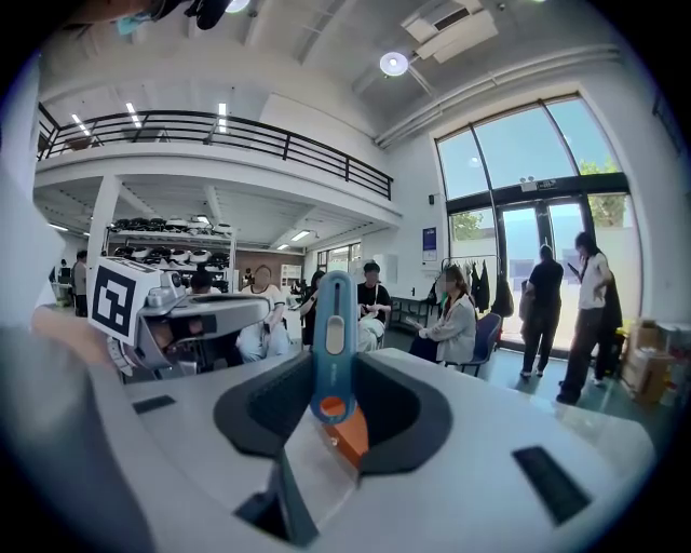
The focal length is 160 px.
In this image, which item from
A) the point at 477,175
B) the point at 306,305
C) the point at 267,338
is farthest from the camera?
the point at 477,175

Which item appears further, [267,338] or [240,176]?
[240,176]

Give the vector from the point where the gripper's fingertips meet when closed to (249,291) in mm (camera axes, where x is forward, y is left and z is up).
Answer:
(1443, 899, -106)

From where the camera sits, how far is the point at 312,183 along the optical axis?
239.0 centimetres

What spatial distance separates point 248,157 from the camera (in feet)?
5.893

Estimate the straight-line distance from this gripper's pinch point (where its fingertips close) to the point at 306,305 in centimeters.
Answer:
167.8

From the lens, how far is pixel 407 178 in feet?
10.771

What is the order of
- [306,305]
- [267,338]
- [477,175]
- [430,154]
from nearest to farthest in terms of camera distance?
[267,338] < [306,305] < [477,175] < [430,154]

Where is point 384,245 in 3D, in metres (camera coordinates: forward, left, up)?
(3.839, -1.129, 0.726)

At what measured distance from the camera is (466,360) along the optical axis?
42.27 inches

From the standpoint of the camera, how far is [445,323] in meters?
1.189

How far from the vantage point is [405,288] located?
3.335 m

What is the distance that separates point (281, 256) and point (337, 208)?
3863 millimetres

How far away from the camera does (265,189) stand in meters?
2.077

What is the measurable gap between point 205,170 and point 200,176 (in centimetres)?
11.5

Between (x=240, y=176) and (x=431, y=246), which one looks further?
(x=431, y=246)

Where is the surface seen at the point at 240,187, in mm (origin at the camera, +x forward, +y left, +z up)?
(1939, 1388, 1249)

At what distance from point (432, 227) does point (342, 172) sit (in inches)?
82.51

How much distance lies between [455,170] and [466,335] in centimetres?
334.0

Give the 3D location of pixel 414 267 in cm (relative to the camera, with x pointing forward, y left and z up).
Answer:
(319.5, -156.8, 17.1)

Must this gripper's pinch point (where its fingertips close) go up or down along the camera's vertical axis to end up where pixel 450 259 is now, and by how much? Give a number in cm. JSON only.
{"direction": "up", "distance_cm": 34.6}

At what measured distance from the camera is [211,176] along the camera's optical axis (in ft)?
5.289

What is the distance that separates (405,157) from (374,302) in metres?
3.685

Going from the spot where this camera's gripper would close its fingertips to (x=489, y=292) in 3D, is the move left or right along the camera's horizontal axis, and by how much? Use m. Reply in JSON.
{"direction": "right", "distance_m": 2.377}

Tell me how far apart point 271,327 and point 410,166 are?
4.182 meters

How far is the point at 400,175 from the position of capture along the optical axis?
3446mm

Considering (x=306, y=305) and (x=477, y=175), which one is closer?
(x=306, y=305)
